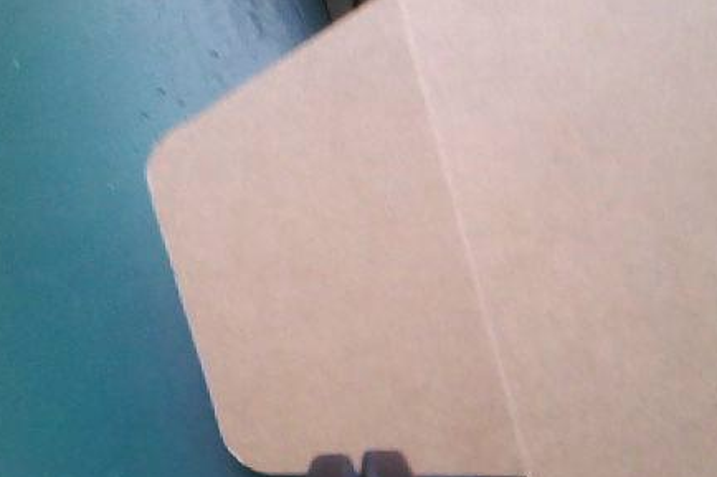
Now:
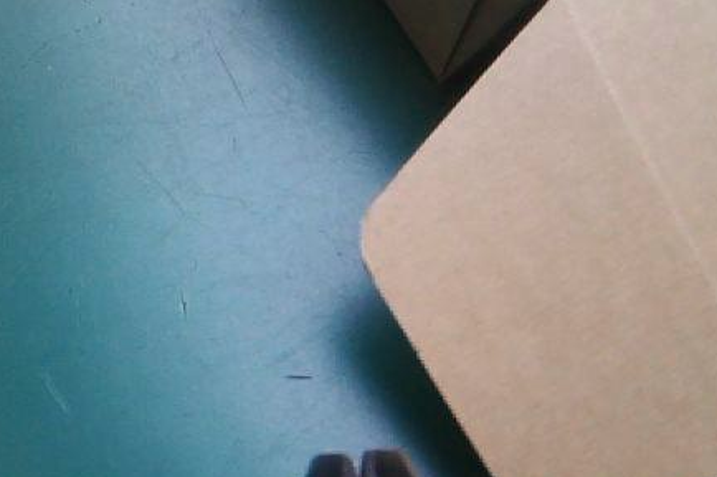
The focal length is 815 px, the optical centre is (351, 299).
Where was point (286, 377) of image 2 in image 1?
hidden
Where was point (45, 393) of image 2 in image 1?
out of view
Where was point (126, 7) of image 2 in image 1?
[179, 124]
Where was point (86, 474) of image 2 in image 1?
out of view
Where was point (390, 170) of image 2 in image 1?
hidden
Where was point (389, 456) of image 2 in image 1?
on the gripper
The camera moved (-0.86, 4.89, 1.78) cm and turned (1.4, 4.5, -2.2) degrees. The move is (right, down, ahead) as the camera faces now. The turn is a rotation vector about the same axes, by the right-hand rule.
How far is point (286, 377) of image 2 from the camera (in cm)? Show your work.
In image 1: hidden, so can't triangulate
Depth ≈ 31.0 cm
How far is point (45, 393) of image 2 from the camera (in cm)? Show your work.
In image 1: out of view, so can't triangulate
Depth ≈ 29.6 cm
